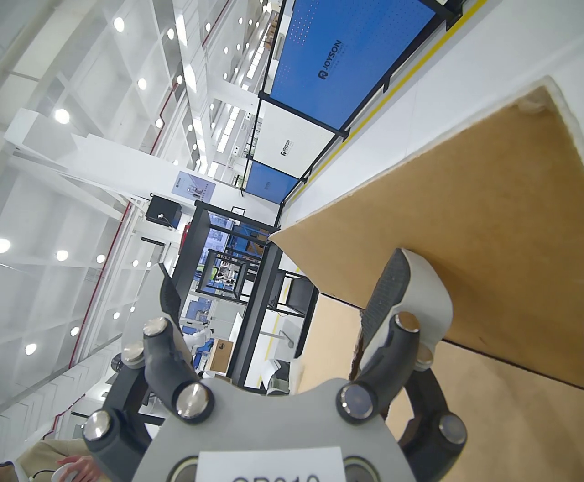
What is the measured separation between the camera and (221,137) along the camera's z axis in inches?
230.43

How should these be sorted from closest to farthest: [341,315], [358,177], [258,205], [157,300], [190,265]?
[157,300], [341,315], [190,265], [358,177], [258,205]

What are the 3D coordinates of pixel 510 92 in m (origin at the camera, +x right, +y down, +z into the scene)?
(1.057, -0.699, 0.923)

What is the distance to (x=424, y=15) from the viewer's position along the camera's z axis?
143.9 centimetres

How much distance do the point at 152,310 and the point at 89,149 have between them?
15.638 ft

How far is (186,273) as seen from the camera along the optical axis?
2.757 feet

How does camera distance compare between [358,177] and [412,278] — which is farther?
[358,177]

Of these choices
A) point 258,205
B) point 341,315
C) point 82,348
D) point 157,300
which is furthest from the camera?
point 82,348

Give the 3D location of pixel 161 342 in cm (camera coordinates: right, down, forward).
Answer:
(-4.1, 3.4, 7.3)

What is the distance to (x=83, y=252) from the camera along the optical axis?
4954mm

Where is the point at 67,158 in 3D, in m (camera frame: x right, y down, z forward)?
(-3.553, -1.328, 3.366)

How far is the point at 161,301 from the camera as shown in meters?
0.09

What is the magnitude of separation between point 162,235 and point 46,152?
2.69 metres

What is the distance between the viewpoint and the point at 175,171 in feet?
11.37

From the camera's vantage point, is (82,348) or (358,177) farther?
(82,348)

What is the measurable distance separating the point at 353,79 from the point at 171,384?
269.6 cm

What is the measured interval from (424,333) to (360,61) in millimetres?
2540

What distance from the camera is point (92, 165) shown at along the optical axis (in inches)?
133.95

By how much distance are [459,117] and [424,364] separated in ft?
5.38

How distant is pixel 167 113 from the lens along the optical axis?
17.141 ft

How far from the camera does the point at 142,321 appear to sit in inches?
3.34

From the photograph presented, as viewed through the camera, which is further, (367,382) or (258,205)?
(258,205)

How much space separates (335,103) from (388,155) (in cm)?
109.8
